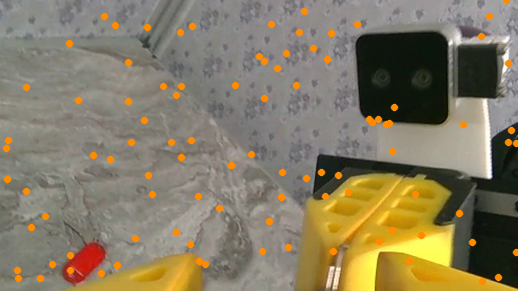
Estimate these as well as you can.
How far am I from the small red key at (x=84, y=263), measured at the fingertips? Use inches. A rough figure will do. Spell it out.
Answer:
Fifteen inches
